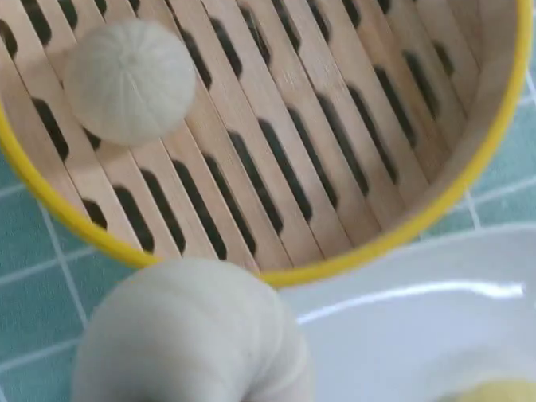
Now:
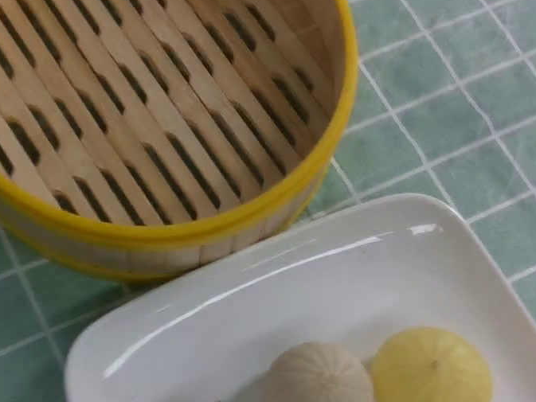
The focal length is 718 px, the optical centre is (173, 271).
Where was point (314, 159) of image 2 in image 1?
[442, 202]
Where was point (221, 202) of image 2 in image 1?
[313, 213]
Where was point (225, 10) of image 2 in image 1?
out of view
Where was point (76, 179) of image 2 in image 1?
[137, 168]
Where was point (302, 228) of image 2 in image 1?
[402, 257]
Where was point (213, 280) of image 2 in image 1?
[287, 310]
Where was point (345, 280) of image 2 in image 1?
[439, 319]
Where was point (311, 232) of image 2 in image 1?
[412, 262]
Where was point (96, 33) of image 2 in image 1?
out of view
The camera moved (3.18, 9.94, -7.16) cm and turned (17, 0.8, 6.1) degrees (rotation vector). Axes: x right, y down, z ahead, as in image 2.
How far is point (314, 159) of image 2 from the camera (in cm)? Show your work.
Match in image 1: (442, 202)
Lens distortion: small
Without the rotation = (442, 202) rotated by (-17, -0.8, -6.1) degrees = (436, 388)
Disparity in y = 388 − 159 = 229 px
Pixels from centre = 388 − 271 = 117 px
Depth = (focal length × move down − pixels from centre × move ahead) / disparity = (718 × 9.94 − 117 × (-7.16)) / 229 = (7136.92 − (-837.72)) / 229 = 7974.64 / 229 = 34.8 cm
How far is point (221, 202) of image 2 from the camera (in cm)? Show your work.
Match in image 1: (313, 213)
Lens distortion: small
Without the rotation = (313, 213) rotated by (-17, -0.8, -6.1) degrees = (309, 414)
Disparity in y = 414 − 202 = 212 px
Pixels from centre = 414 − 271 = 143 px
Depth = (focal length × move down − pixels from centre × move ahead) / disparity = (718 × 9.94 − 143 × (-7.16)) / 212 = (7136.92 − (-1023.88)) / 212 = 8160.8 / 212 = 38.5 cm
